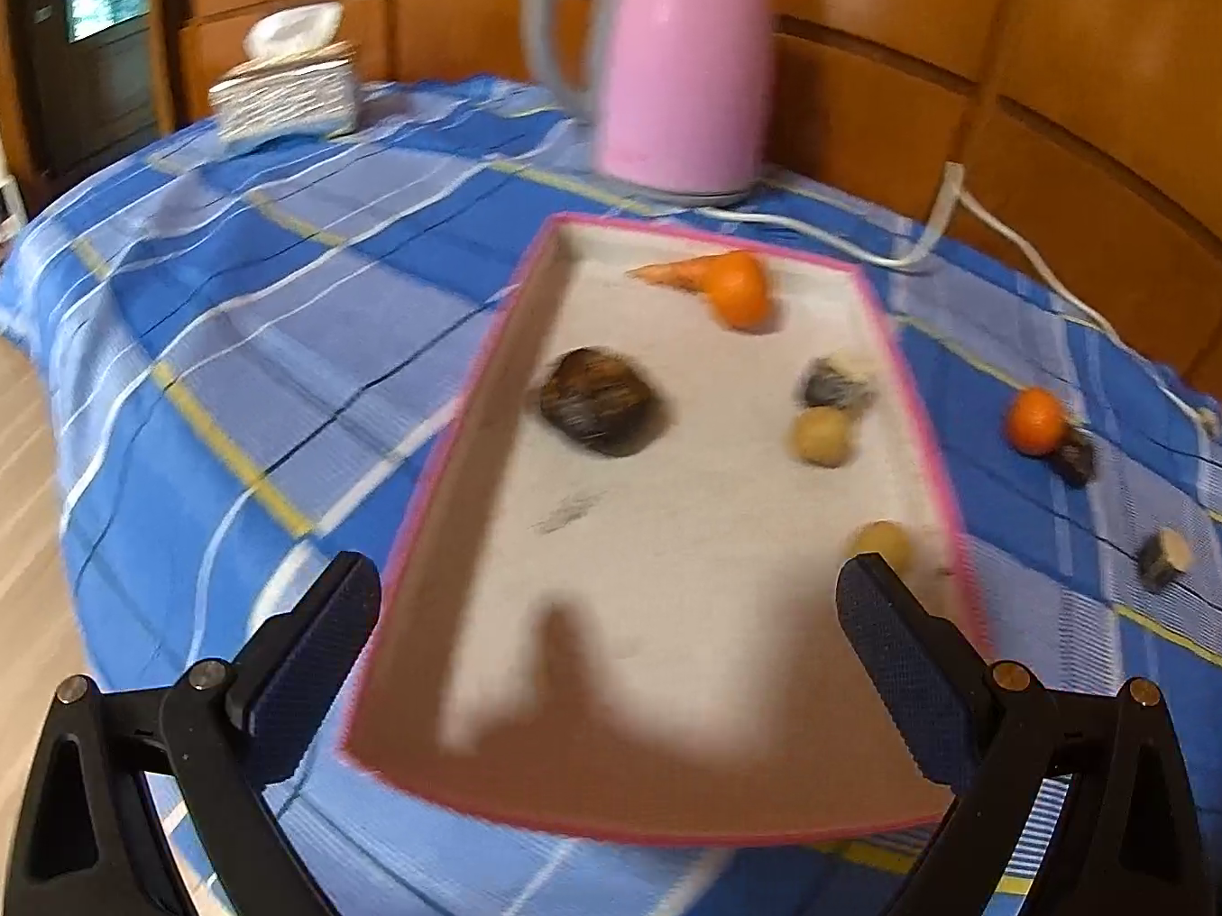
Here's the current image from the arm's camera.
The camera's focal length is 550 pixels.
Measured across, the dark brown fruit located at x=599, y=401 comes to 44 mm.
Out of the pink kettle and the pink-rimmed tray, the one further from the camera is the pink kettle.
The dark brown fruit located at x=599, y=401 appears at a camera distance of 214 mm.
